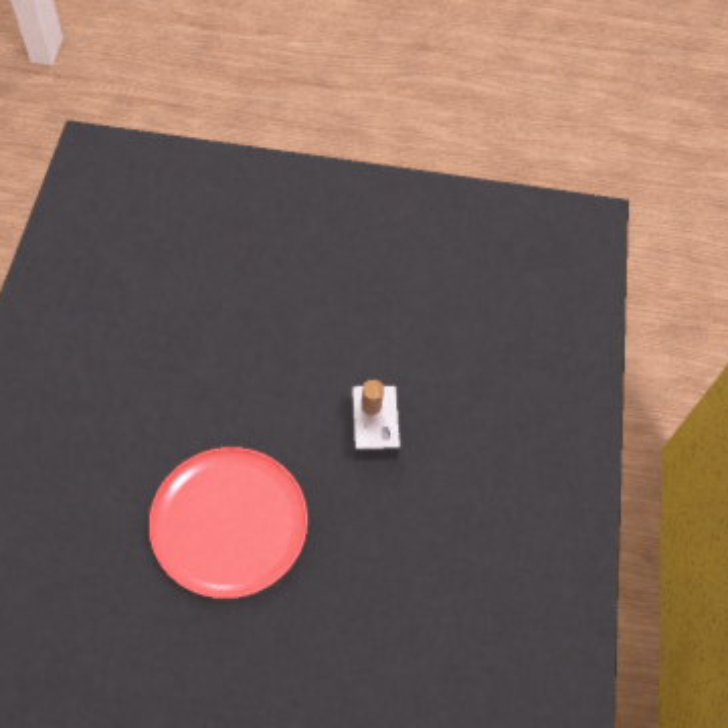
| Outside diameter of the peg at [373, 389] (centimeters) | 2.2 |
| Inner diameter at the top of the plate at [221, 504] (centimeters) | 15.3 |
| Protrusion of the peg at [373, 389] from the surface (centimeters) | 3.7 |
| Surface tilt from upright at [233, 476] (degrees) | 90 |
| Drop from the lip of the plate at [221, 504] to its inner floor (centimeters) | 0.9 |
